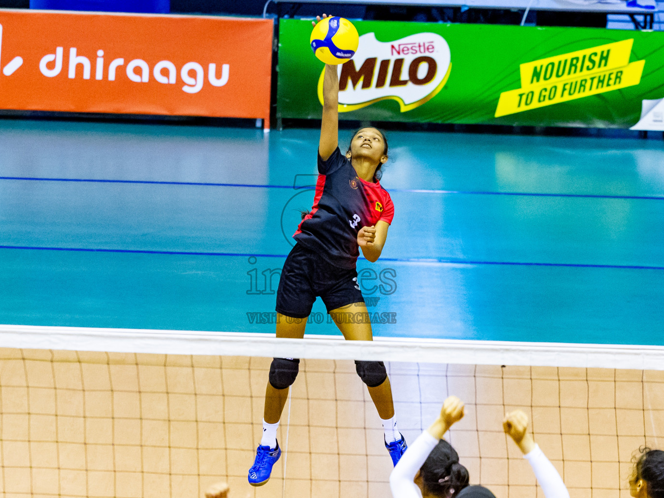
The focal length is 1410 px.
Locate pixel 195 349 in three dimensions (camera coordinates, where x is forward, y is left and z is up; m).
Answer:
(5.92, 0.57, -0.42)

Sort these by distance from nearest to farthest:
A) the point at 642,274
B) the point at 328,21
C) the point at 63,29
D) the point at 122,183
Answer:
the point at 328,21 < the point at 642,274 < the point at 122,183 < the point at 63,29

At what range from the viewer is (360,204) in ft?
24.2

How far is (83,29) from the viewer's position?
78.4 feet

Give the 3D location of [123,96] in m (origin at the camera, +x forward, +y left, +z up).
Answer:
(24.47, 3.60, 2.64)

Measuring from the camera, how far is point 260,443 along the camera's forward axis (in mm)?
7544

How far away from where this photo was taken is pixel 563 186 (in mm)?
18679

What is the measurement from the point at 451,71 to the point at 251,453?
17.5 m

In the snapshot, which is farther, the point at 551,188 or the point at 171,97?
the point at 171,97

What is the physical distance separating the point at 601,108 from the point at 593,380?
16.3 m

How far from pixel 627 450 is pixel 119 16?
17.8m

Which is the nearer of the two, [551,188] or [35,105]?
[551,188]

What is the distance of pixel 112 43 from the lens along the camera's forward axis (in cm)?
2407

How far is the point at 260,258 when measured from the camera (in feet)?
42.6

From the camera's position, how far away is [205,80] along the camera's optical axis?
80.1 ft

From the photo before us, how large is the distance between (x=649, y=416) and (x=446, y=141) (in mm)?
16286

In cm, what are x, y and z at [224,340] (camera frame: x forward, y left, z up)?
(591, 45, -38)

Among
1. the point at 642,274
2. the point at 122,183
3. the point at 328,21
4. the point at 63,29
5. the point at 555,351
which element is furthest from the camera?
the point at 63,29

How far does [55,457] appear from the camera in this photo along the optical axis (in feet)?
24.2

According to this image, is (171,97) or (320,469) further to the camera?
(171,97)

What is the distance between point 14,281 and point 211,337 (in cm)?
613

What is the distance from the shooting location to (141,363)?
30.1 feet

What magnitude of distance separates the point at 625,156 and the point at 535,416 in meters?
14.9
